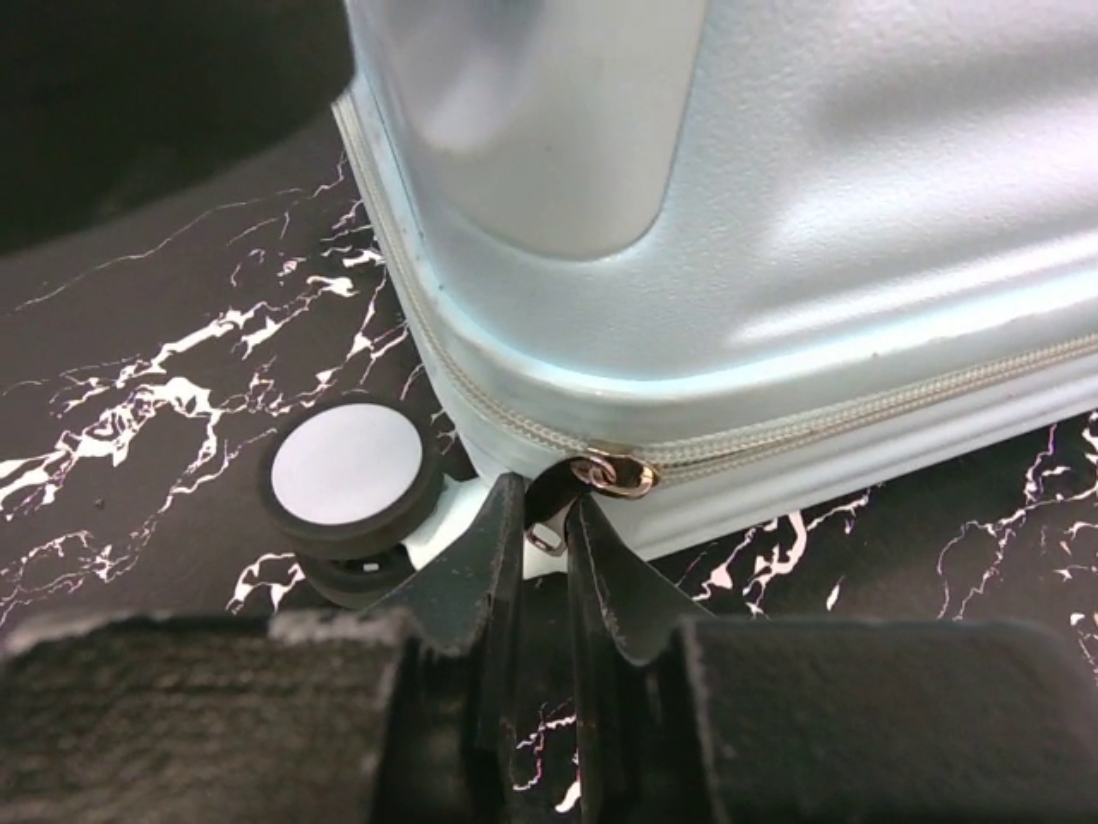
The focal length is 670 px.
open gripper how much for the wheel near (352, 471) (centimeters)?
5.1 centimeters

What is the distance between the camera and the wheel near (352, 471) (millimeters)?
200 millimeters

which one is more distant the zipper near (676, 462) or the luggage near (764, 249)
the zipper

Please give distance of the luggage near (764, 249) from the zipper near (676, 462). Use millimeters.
51 millimeters

